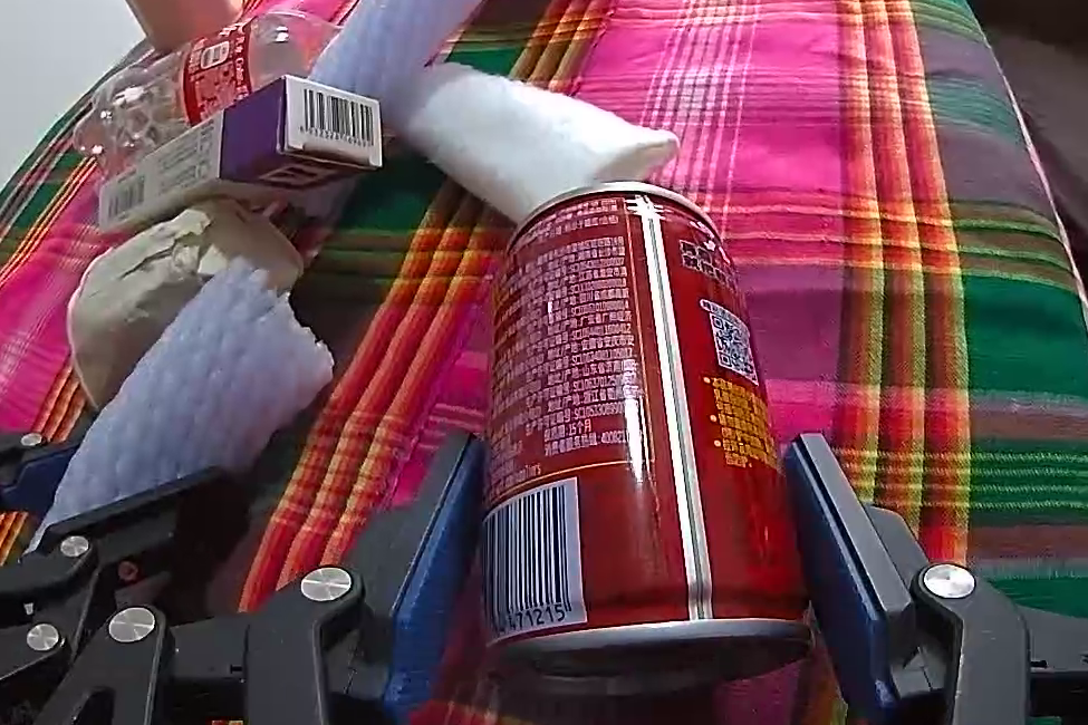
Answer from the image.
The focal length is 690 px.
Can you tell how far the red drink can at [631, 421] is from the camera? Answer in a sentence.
In camera coordinates, the red drink can at [631, 421] has a depth of 100 millimeters.
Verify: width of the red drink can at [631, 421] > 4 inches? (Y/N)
N
